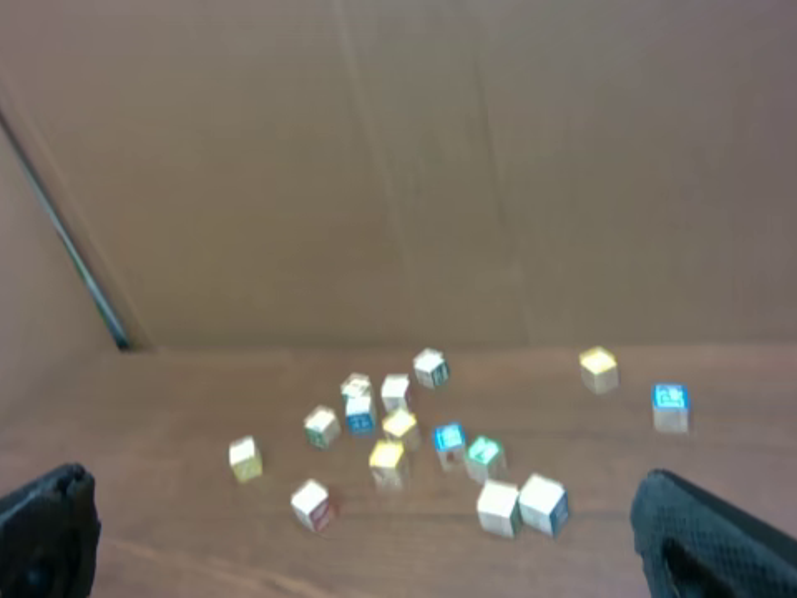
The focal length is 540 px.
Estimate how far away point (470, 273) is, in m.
0.705
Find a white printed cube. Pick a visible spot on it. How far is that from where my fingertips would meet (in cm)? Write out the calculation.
Where the fingertips would meet: at (376, 494), depth ≈ 9.5 cm
White printed cube: at (542, 497), depth ≈ 46.7 cm
Ahead = object depth - fingertip depth = 46.7 - 9.5 = 37.2 cm
Right of the fingertips ≈ 14.4 cm
Down from the fingertips ≈ 14.0 cm
Distance = √(ahead² + right² + down²) = √(37.2² + 14.4² + 14.0²) = 42.3 cm
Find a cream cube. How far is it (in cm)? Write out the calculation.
Pixel: (598, 359)
Opposite edges: (596, 347), (602, 392)
Size in pixels = √((602 - 596)² + (392 - 347)²) = 45 px
True size ≈ 5.0 cm
Distance = focal length × true size / size in pixels = 540 × 5.0 / 45 = 60.0 cm
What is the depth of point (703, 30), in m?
0.480
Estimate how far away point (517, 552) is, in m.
0.459
